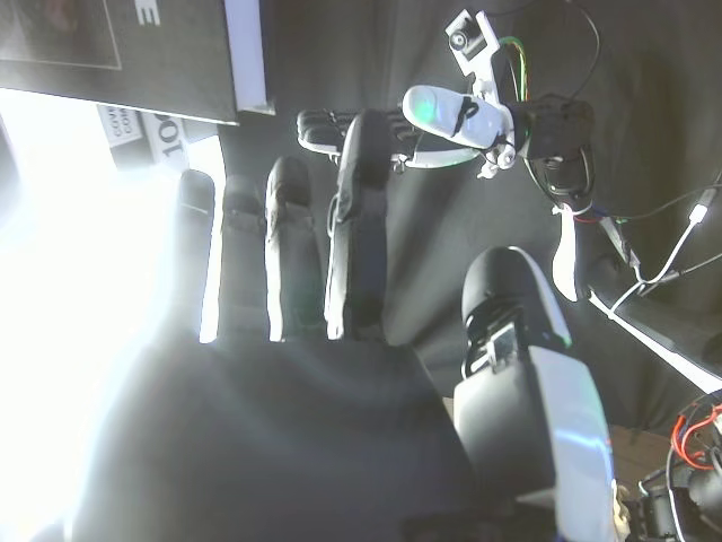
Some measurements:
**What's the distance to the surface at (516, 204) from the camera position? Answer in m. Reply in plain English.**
Along the camera's viewing axis, the surface at (516, 204) is 0.683m out.

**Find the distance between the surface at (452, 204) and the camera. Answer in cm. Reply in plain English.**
Seen from the camera, the surface at (452, 204) lies at a depth of 72.0cm.

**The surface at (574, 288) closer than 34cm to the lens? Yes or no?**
no

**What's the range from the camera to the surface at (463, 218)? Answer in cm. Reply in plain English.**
From where the picture was taken, the surface at (463, 218) is about 72.5cm away.

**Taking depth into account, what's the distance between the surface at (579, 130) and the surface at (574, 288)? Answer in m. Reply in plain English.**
The surface at (574, 288) lies at a distance from the surface at (579, 130) of about 0.224m.

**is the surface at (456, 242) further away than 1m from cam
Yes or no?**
no

